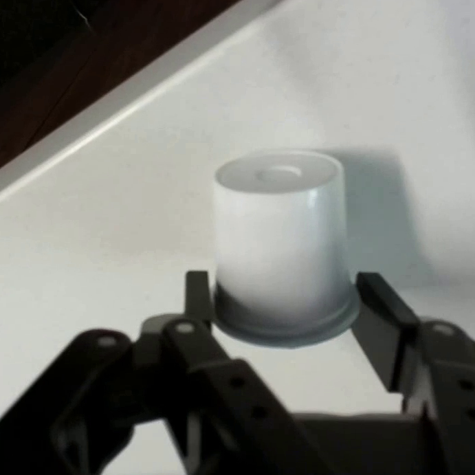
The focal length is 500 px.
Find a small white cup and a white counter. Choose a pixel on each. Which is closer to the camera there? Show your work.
Small white cup: at (282, 241), depth ~ 13.9 cm
White counter: at (55, 275), depth ~ 20.2 cm
Compare the depths: 13.9 < 20.2
Answer: small white cup
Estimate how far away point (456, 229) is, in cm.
18.1
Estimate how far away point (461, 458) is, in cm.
7.5
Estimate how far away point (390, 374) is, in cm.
13.6
